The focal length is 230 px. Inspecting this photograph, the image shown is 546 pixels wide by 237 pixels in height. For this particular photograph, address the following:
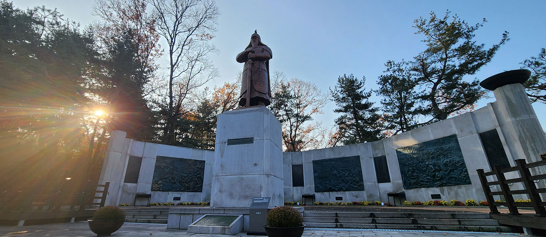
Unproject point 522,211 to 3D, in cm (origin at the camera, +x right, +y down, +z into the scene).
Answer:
(867, 324, 812)

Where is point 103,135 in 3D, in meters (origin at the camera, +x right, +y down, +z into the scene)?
(-16.48, 1.62, 22.64)

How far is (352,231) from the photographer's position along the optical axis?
6.45 m

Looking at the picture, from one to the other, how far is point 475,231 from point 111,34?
3035cm

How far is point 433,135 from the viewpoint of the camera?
13.0 metres

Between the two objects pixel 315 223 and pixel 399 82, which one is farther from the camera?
pixel 399 82

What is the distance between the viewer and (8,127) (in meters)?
13.1

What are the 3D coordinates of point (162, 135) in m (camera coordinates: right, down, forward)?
(-11.53, 1.74, 24.31)

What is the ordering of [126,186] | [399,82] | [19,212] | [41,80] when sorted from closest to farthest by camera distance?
[19,212]
[41,80]
[126,186]
[399,82]

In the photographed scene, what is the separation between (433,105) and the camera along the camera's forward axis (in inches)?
864

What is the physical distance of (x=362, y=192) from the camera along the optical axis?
52.9ft

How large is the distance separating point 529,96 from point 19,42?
33982 millimetres

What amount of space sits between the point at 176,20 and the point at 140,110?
11428 millimetres

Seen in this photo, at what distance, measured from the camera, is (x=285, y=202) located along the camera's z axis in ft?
59.8

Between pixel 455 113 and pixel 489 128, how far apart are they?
566 inches

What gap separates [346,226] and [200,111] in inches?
902

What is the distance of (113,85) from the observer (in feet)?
69.7

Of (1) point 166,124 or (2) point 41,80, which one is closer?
(2) point 41,80

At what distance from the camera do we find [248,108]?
8047 mm

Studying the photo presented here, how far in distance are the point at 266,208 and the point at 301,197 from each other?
13.2 metres

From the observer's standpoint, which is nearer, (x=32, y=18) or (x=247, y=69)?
(x=247, y=69)

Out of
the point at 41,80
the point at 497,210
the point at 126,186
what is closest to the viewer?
the point at 497,210

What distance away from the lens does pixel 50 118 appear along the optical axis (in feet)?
53.5
